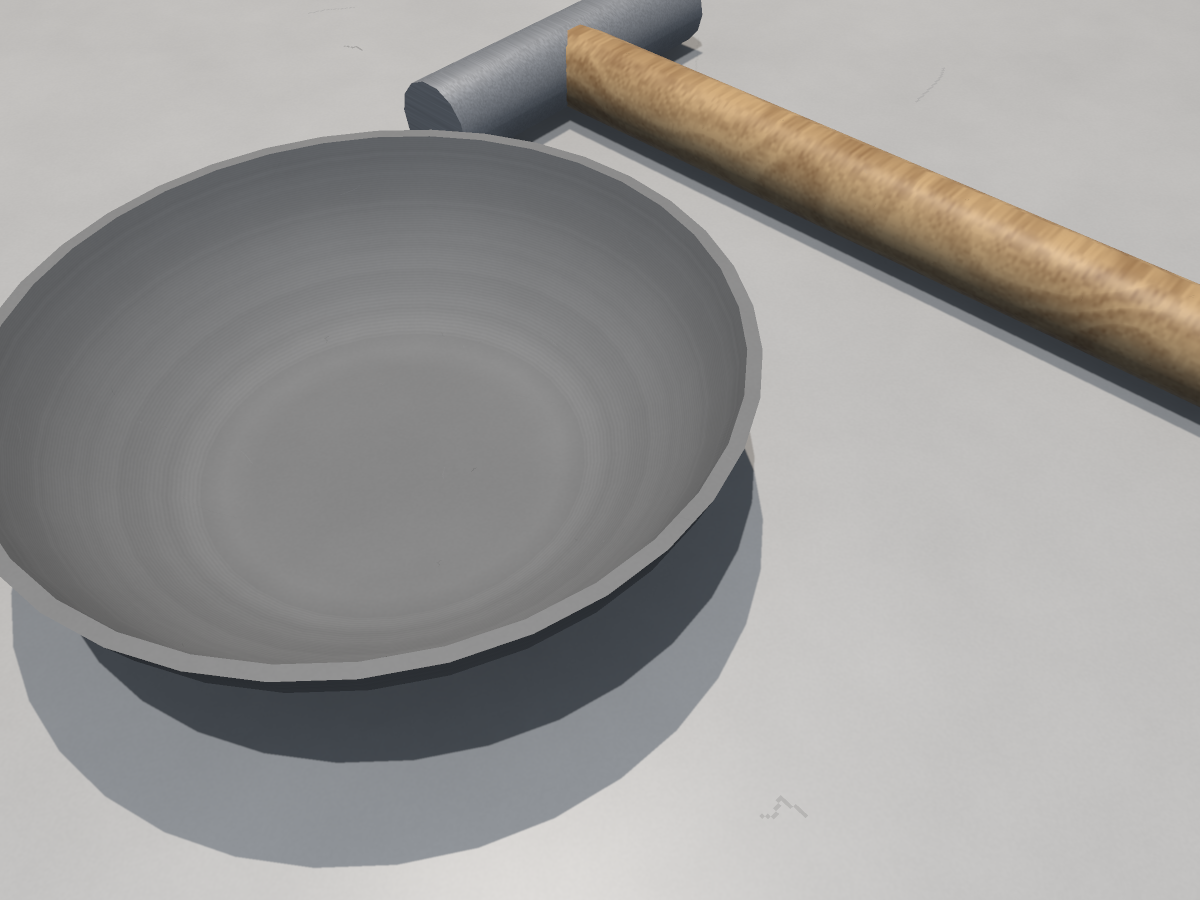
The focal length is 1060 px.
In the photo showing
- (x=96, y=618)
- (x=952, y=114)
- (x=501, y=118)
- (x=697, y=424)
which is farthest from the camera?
(x=952, y=114)

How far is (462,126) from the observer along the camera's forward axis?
0.30m

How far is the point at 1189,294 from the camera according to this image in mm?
242

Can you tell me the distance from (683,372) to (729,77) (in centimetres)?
17.2

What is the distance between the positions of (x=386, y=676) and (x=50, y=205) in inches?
8.78

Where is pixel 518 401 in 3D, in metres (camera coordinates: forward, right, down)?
(0.249, -0.019, -0.011)

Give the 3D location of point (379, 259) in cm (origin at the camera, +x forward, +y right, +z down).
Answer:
(26.6, -5.5, -4.8)

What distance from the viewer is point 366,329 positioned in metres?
0.26

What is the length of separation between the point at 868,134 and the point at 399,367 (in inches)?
6.86

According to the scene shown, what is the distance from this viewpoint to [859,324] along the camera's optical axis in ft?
0.90

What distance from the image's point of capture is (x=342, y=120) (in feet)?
1.12

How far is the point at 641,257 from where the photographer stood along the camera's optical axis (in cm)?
24.6

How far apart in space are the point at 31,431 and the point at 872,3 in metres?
0.33

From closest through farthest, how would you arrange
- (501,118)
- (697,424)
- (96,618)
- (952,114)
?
(96,618)
(697,424)
(501,118)
(952,114)

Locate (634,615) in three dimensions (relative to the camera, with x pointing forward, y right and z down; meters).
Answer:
(0.213, 0.007, 0.033)

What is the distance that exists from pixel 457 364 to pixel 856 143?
4.85 inches

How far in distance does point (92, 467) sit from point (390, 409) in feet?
0.21

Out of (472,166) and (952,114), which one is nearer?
(472,166)

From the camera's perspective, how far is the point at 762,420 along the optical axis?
0.25 meters

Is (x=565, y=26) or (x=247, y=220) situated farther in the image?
(x=565, y=26)

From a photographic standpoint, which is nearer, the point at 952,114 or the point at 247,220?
the point at 247,220

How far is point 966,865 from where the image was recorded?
0.18 m

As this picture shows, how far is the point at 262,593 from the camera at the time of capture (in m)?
0.21
